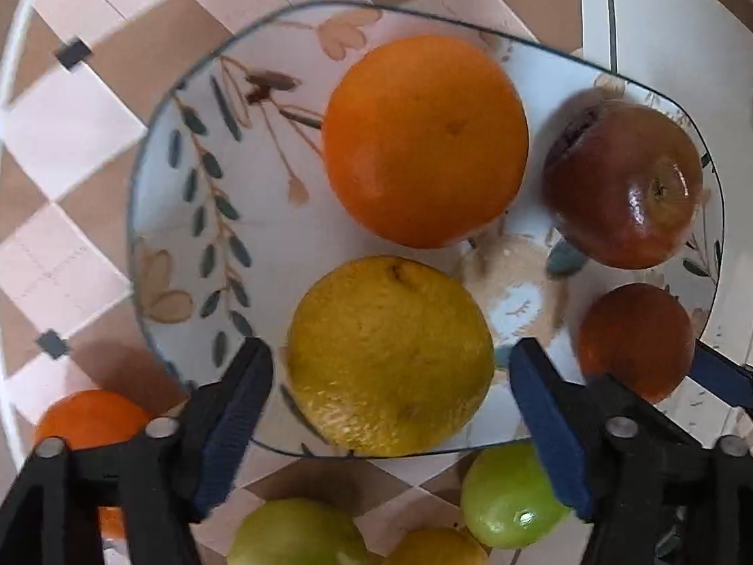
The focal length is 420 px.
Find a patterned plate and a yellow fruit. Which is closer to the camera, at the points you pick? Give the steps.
Patterned plate: at (236, 220), depth ≈ 13.7 cm
Yellow fruit: at (391, 367), depth ≈ 9.7 cm
Comparison: 9.7 < 13.7
Closer: yellow fruit
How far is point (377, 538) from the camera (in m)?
0.17
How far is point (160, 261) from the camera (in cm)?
11.9
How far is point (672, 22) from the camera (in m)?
0.20
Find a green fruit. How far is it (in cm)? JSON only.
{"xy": [296, 555], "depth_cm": 12.0}
